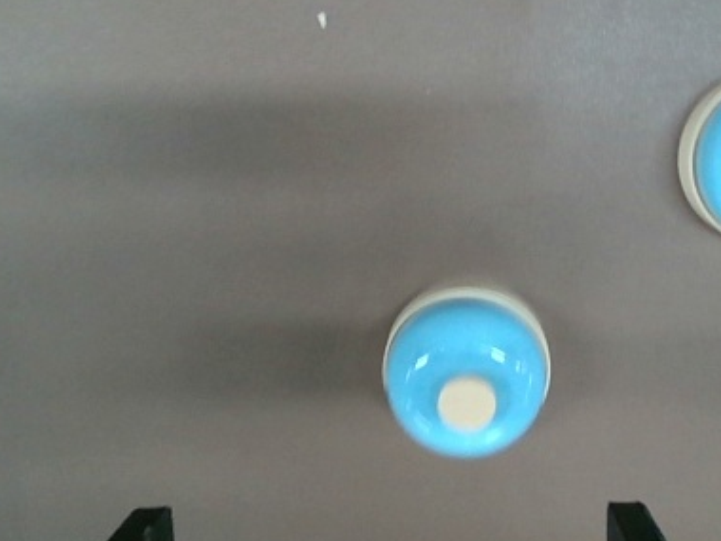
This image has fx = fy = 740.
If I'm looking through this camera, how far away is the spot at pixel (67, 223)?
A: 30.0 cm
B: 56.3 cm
A
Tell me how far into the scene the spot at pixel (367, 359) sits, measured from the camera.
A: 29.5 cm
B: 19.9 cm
A
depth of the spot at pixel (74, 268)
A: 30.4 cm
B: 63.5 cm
A
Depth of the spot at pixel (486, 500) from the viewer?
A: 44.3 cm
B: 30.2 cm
B
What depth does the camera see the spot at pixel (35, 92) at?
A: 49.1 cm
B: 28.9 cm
B
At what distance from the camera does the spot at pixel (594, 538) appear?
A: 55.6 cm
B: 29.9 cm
B
